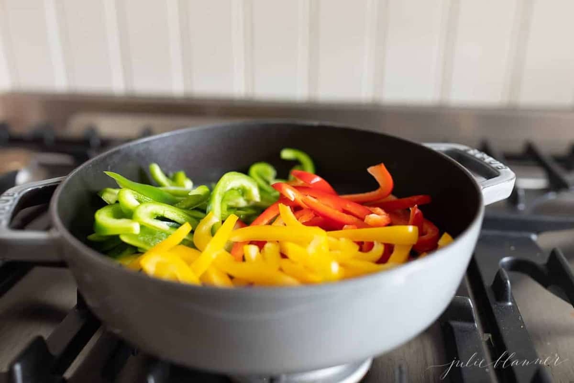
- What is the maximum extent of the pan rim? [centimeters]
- 24.4 cm
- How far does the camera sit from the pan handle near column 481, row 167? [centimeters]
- 59.3 cm
